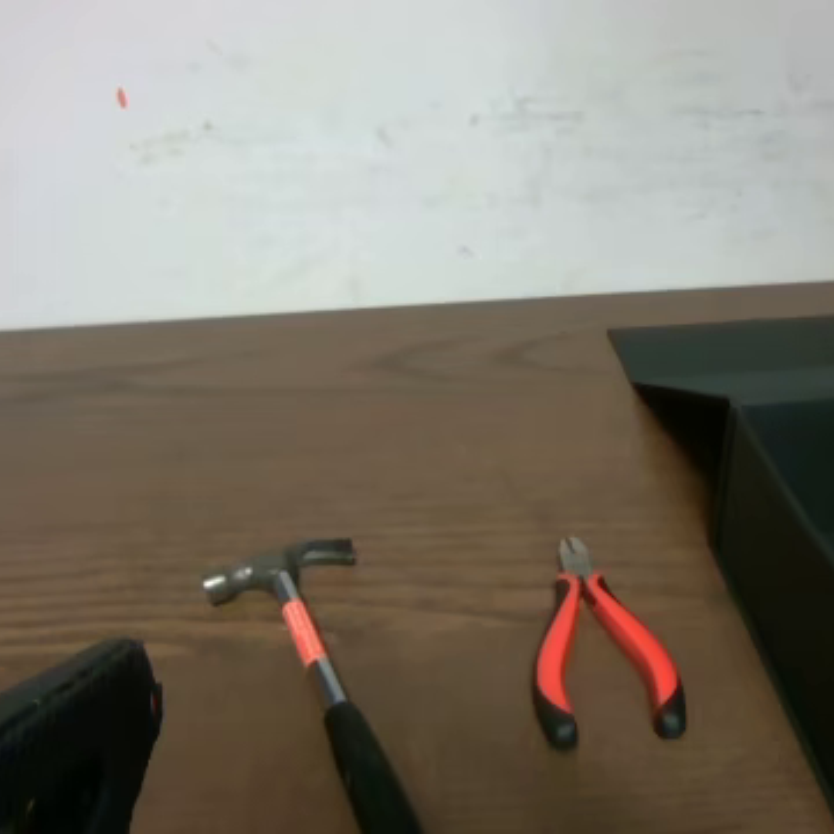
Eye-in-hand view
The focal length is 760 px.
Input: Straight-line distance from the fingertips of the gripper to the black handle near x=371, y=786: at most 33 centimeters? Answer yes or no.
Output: Yes.
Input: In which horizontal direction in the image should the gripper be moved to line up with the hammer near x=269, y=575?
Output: Left.
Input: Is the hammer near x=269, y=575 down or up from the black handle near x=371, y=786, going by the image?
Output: Up.
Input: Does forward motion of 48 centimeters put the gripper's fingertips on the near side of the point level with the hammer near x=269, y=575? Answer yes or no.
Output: No.
